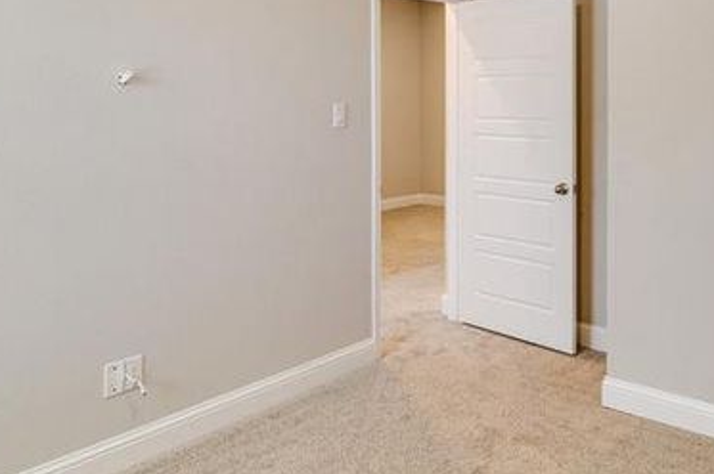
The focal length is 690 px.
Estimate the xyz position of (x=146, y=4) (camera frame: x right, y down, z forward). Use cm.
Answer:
(-85, -95, 267)

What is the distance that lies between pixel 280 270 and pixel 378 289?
28.5 inches

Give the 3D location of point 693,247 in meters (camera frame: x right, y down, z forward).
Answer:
(1.47, 0.02, 3.02)

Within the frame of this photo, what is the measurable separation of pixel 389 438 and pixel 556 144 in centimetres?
184

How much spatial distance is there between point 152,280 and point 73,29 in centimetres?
105

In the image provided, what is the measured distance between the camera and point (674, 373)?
3.18m

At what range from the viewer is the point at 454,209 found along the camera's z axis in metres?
4.45

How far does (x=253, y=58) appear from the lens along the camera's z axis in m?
3.10

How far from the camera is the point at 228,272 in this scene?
10.4 ft

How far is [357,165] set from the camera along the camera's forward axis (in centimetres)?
368

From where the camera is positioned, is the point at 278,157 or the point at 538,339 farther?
the point at 538,339

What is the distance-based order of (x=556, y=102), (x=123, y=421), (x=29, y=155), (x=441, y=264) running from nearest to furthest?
(x=29, y=155) < (x=123, y=421) < (x=556, y=102) < (x=441, y=264)

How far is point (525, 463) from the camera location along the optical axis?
2.93 m

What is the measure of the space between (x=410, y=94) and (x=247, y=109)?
5.97 metres

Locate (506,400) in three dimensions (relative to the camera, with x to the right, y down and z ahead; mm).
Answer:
(719, 737, 3479)

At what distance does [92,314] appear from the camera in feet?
9.00

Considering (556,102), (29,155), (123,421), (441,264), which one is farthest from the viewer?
(441,264)

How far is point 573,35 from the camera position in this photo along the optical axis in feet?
12.1

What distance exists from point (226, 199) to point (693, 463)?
86.4 inches

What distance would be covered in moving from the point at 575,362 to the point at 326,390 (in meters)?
1.39

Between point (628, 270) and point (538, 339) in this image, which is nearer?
point (628, 270)

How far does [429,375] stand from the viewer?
378 centimetres

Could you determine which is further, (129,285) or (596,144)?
(596,144)
